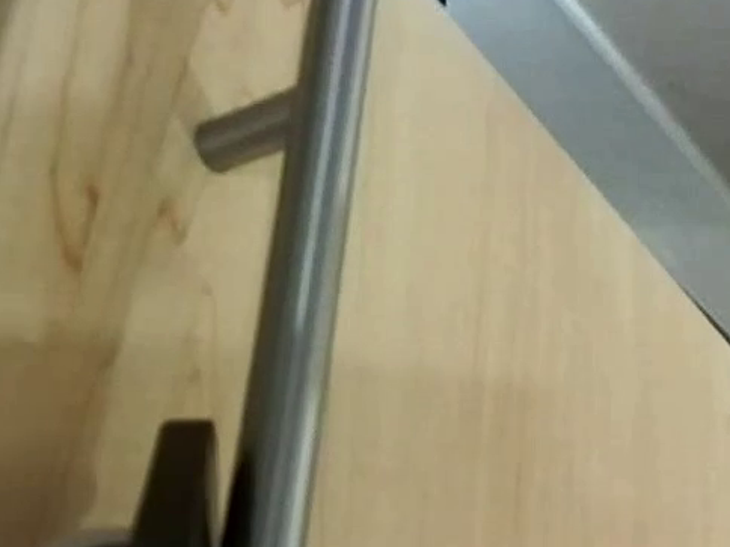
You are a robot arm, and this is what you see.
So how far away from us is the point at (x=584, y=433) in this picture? 32 centimetres.
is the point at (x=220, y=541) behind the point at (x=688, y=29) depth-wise No.
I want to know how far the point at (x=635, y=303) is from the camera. 37 centimetres.
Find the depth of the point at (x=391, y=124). 28 centimetres.
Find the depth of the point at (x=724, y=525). 39 centimetres.
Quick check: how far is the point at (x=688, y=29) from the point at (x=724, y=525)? 17 centimetres.
